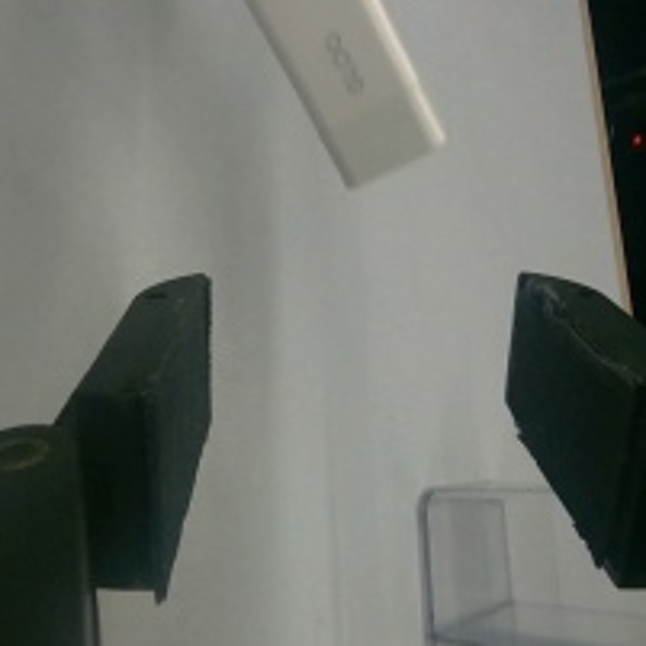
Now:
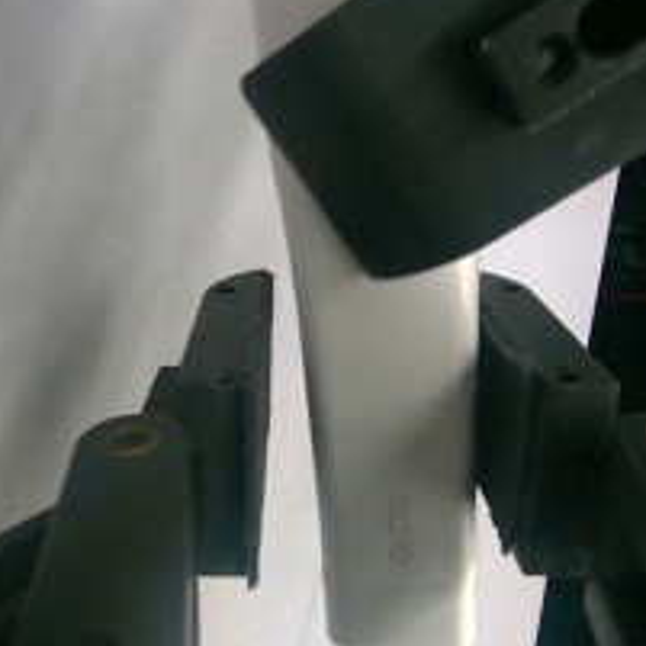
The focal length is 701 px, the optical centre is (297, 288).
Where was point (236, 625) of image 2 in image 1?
[259, 493]
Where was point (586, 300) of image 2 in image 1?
[586, 131]
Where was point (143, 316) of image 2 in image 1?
[36, 226]
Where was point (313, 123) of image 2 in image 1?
moved
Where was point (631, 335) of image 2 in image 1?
out of view
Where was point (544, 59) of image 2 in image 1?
moved
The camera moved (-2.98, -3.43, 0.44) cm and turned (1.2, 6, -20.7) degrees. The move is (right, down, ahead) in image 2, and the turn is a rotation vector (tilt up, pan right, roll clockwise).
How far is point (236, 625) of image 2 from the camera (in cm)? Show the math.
Same point in image 1: (259, 493)
Lens distortion: small
Corrected for the turn = (259, 493) rotated by (-1.2, -6, 20.7) degrees = (111, 472)
Disparity in y = 472 - 625 = -153 px
Pixels from centre = 472 - 288 = 184 px
Depth = (focal length × move down - pixels from centre × move ahead) / disparity = (701 × (-3.43) - 184 × 0.44) / (-153) = (-2404.43 - 80.96) / (-153) = -2485.39 / (-153) = 16.2 cm
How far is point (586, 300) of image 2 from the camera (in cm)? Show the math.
Same point in image 1: (586, 131)
Lens distortion: small
Corrected for the turn = (586, 131) rotated by (-1.2, -6, 20.7) degrees = (536, 246)
Disparity in y = 246 - 300 = -54 px
Pixels from centre = 246 - 288 = -42 px
Depth = (focal length × move down - pixels from centre × move ahead) / disparity = (701 × (-3.43) - (-42) × 0.44) / (-54) = (-2404.43 - (-18.48)) / (-54) = -2385.95 / (-54) = 44.2 cm
